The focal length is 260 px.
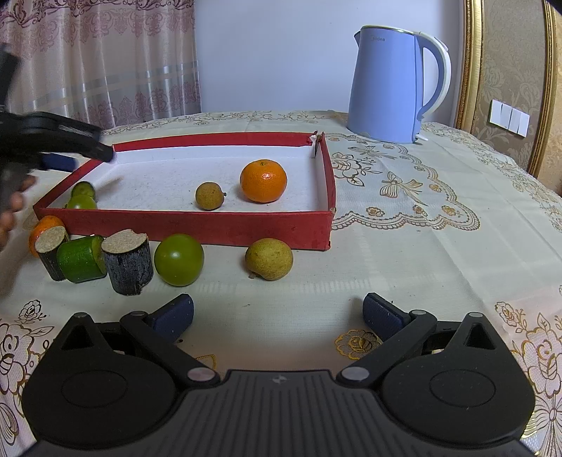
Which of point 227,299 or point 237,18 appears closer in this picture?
point 227,299

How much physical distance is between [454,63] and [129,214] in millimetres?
1087

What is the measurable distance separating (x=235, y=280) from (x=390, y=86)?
1.436ft

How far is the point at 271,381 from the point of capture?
54 mm

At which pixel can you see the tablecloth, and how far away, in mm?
[404, 246], 202 mm

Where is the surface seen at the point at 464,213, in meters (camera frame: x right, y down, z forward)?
(0.212, -0.023, 0.245)

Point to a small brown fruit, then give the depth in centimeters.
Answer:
(210, 197), 22.9 centimeters

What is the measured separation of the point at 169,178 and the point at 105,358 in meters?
0.277

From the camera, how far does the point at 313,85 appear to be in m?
1.000

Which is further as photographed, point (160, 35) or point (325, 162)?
point (160, 35)

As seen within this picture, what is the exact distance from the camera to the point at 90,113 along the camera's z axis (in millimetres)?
789

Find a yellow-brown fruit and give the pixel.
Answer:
(269, 258)

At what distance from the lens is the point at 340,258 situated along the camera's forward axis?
191mm

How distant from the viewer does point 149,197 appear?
0.263 metres

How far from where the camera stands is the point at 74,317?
7.1cm

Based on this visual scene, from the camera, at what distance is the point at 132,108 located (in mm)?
915

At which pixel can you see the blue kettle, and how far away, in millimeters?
(397, 84), 386 millimeters

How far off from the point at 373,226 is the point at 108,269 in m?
0.217

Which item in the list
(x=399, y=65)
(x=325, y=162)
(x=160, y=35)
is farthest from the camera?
(x=160, y=35)

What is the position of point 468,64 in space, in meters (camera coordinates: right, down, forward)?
(0.644, -0.575, 0.569)

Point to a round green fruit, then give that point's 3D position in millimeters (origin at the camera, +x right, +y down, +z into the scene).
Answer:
[82, 203], at (-194, -30, 205)

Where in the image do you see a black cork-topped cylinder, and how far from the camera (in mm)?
(127,261), 150 mm

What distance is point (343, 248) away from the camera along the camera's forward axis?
20.1 centimetres
